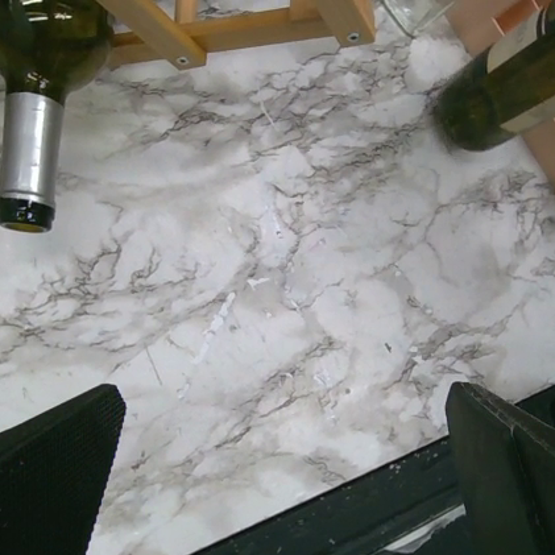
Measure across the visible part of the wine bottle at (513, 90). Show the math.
Real size ≈ 6.7 cm
Opposite edges: (490, 48), (532, 125)
Apparent size = √((532 - 490)² + (125 - 48)²) = 88 px
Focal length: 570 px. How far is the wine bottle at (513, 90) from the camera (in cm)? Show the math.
Depth = focal length · real size / apparent size = 570 · 6.7 / 88 = 43.4 cm
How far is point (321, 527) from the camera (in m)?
0.453
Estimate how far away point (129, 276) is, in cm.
39.9
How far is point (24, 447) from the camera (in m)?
0.098
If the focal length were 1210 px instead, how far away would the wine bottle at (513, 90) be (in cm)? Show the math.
Depth = focal length · real size / apparent size = 1210 · 6.7 / 88 = 92.1 cm
